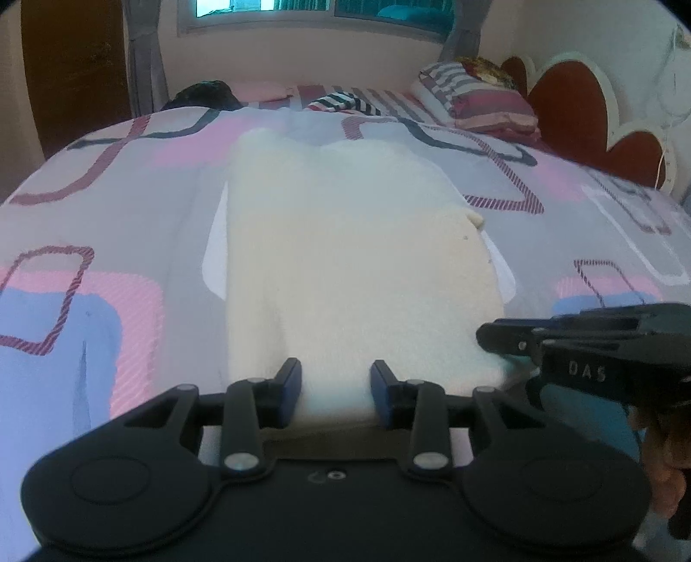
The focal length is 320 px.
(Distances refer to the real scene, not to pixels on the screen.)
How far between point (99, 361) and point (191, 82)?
6.291ft

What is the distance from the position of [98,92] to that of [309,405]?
2.162 m

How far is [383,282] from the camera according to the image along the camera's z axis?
18.5 cm

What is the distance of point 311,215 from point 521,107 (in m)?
1.574

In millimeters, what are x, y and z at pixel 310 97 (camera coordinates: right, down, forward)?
(-143, -990, 1404)

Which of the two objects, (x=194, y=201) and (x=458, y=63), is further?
(x=458, y=63)

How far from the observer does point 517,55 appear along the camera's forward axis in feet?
4.501

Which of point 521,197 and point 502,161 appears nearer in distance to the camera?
point 521,197

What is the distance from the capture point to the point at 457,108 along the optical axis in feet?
4.132

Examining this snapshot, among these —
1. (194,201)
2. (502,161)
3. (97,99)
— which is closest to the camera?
(194,201)

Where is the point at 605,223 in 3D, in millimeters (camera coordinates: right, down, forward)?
(422, -112, 370)

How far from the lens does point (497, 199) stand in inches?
13.19

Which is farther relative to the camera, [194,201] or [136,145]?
[136,145]

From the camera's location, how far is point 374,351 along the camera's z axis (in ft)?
0.523

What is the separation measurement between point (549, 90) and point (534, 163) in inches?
55.69

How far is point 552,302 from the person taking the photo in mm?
234

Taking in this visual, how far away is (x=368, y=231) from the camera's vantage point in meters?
0.205

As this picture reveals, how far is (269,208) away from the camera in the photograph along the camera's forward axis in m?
0.208

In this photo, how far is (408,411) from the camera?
0.104 meters

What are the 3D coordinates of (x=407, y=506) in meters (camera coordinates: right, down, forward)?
(0.012, 0.038, 0.048)

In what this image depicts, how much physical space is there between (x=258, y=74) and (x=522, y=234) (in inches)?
71.37

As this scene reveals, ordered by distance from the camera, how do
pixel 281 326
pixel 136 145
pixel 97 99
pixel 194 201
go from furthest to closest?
pixel 97 99 → pixel 136 145 → pixel 194 201 → pixel 281 326

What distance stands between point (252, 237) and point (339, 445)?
0.422ft
